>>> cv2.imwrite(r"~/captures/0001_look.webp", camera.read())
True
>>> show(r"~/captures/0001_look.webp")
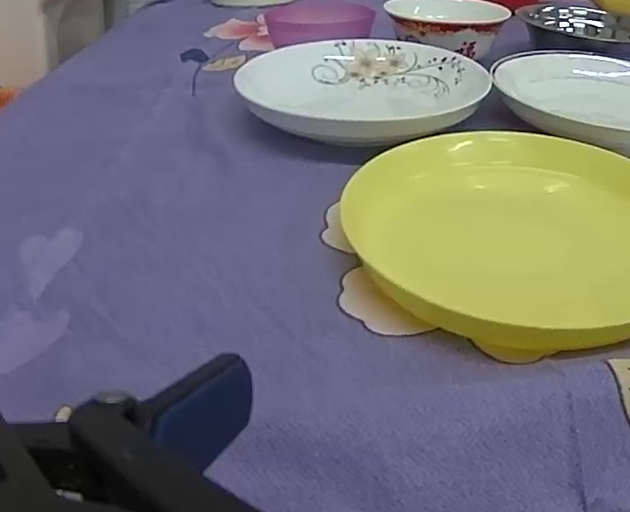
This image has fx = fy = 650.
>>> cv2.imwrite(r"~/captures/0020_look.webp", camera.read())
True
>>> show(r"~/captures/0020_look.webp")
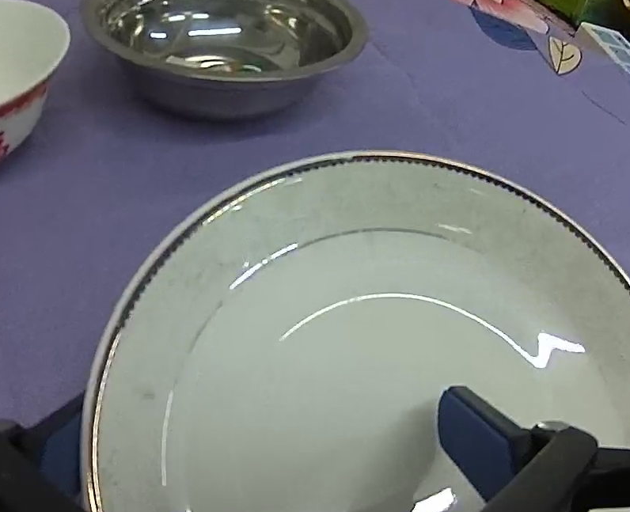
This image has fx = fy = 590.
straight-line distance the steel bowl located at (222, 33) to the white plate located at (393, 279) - 19.7 cm.
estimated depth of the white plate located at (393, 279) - 18.1 cm.
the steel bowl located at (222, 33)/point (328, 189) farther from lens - The steel bowl located at (222, 33).
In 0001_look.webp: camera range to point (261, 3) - 79.7 cm.
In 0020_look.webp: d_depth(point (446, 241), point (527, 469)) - 10.5 cm.
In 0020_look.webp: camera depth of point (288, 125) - 29.3 cm.
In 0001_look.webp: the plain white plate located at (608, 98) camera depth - 45.4 cm.
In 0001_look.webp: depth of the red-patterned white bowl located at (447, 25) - 48.9 cm.
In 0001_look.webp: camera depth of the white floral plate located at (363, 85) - 48.7 cm.
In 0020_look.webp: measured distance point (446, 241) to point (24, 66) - 20.6 cm.
